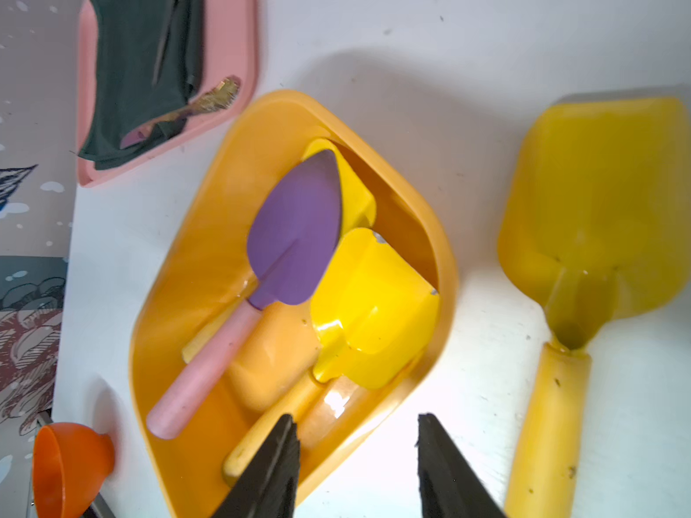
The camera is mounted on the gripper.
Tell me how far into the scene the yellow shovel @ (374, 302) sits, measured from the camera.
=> 14.9 centimetres
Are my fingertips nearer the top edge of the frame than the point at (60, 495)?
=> yes
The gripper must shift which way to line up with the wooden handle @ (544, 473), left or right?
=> right
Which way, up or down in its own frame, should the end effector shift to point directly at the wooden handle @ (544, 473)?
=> down
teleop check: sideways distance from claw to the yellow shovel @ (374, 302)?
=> right by 1.0 centimetres
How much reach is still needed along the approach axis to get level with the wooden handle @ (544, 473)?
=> 0.9 centimetres
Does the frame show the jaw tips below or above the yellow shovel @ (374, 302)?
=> below
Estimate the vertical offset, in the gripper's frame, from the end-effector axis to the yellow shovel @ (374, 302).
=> up by 0.4 centimetres
